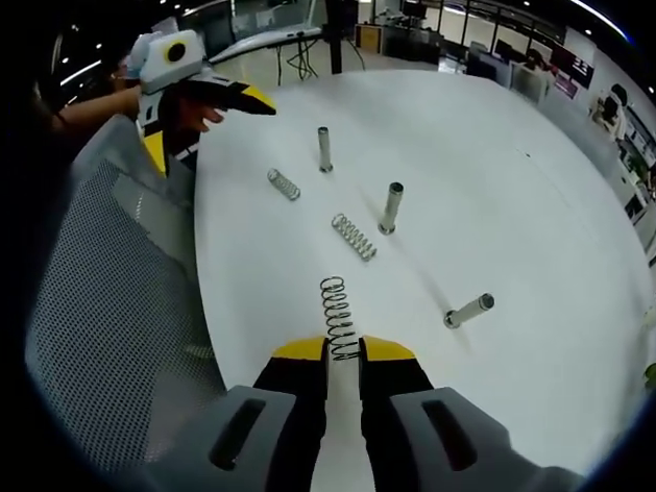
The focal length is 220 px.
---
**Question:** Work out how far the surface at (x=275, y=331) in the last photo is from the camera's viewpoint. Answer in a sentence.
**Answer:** The image puts the surface at (x=275, y=331) in the last photo at a depth of 17.2 centimetres.

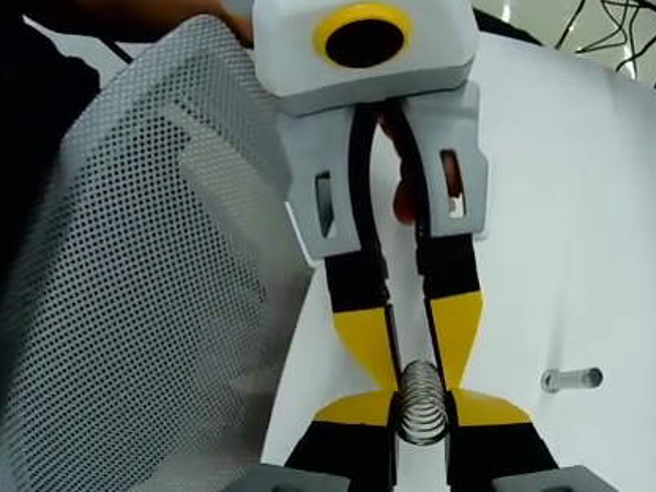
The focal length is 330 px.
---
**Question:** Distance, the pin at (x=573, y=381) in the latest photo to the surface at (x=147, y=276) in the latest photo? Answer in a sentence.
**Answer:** The Euclidean distance from the pin at (x=573, y=381) in the latest photo to the surface at (x=147, y=276) in the latest photo measures 25.4 centimetres.

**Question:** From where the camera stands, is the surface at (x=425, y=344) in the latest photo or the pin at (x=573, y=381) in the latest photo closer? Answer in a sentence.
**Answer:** Out of the surface at (x=425, y=344) in the latest photo and the pin at (x=573, y=381) in the latest photo, closest to the camera is the pin at (x=573, y=381) in the latest photo.

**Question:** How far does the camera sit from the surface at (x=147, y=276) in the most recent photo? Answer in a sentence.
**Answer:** The surface at (x=147, y=276) in the most recent photo lies at roughly 18.5 centimetres from the camera.

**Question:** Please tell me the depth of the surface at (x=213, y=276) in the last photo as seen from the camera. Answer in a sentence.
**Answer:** The depth of the surface at (x=213, y=276) in the last photo is 23.3 centimetres.

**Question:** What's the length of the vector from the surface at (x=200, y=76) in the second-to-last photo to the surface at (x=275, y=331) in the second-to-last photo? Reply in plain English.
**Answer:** Straight-line distance, the surface at (x=200, y=76) in the second-to-last photo to the surface at (x=275, y=331) in the second-to-last photo: 29.2 centimetres.

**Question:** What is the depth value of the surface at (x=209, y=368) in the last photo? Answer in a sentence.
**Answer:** Looking through the camera, the surface at (x=209, y=368) in the last photo is about 23.5 centimetres away.

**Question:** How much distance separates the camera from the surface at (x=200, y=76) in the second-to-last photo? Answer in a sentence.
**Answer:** The estimated depth of the surface at (x=200, y=76) in the second-to-last photo from the camera is 17.0 centimetres.

